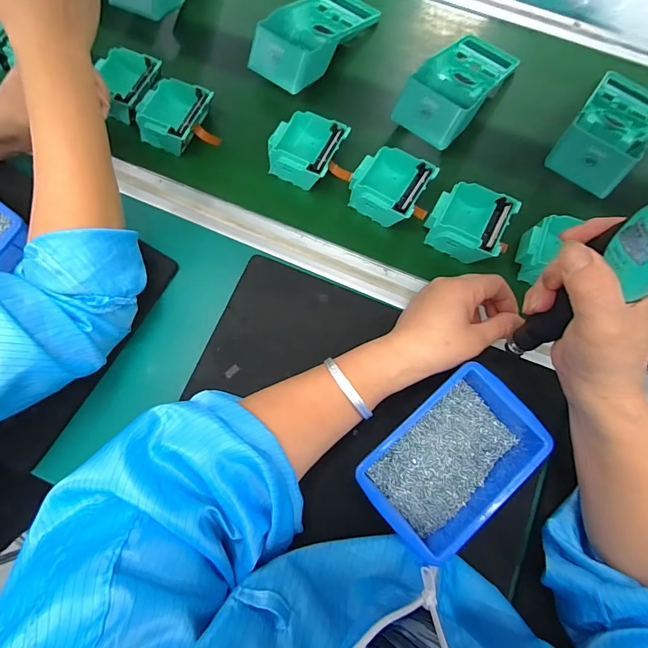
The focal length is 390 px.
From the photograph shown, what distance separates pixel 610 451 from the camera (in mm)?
283

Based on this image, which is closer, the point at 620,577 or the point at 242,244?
the point at 620,577

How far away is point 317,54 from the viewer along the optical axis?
1.522 feet

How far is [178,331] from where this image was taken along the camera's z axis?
16.09 inches

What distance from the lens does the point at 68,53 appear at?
307mm

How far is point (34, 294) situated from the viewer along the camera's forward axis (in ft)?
1.01

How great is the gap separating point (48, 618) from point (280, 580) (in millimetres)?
131

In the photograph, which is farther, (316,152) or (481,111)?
(481,111)

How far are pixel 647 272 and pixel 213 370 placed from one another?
0.35 metres

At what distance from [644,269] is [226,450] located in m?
0.28

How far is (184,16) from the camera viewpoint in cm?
54.0

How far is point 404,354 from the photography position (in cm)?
33.9

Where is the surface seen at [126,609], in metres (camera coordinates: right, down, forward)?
(-0.105, 0.151, 0.207)

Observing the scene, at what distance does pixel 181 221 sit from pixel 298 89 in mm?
215

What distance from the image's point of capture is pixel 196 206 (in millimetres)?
449

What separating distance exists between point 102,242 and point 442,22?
53.2 centimetres

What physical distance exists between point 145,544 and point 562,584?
0.31 m

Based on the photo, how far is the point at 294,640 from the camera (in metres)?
0.23

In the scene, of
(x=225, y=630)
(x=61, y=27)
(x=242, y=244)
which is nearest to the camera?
(x=225, y=630)

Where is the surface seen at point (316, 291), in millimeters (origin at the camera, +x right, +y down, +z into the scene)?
(-8, -35, 413)

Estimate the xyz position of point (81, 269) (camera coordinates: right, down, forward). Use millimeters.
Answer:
(-200, -45, 323)

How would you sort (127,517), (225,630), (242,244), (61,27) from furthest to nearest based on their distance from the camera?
(242,244) → (61,27) → (127,517) → (225,630)
